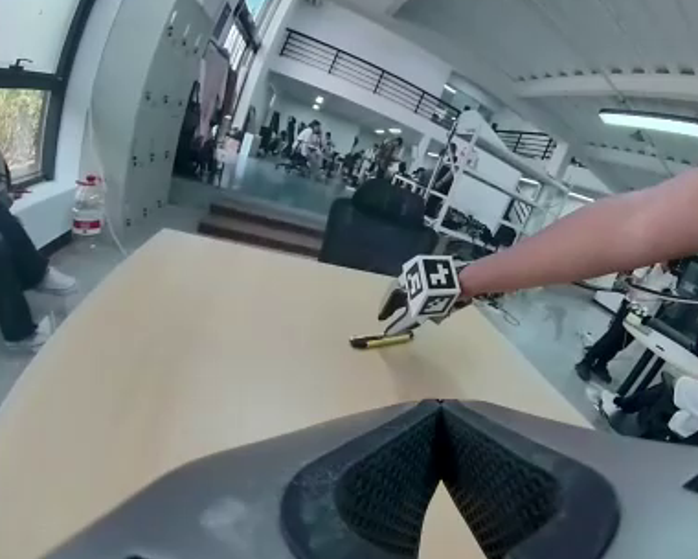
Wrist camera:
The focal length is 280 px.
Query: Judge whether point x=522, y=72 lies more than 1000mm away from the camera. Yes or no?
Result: Yes
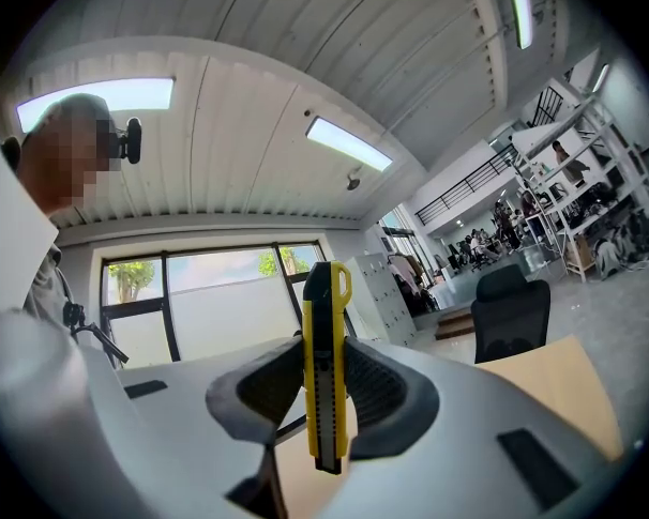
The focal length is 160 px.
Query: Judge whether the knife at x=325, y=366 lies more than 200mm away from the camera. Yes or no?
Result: No
